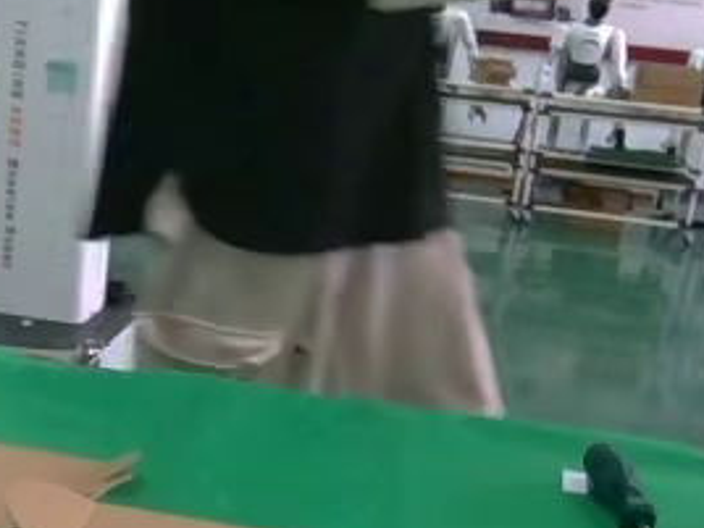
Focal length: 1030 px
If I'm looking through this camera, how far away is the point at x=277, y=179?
Roughly 3 feet
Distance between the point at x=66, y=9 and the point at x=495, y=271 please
Roughly 9 feet
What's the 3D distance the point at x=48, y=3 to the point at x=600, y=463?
Roughly 7 feet
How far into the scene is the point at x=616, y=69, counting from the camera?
Roughly 21 feet
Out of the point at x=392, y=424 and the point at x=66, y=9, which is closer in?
The point at x=392, y=424
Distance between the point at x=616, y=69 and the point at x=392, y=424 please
Roughly 20 feet
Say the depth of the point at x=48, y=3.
Roughly 8 feet
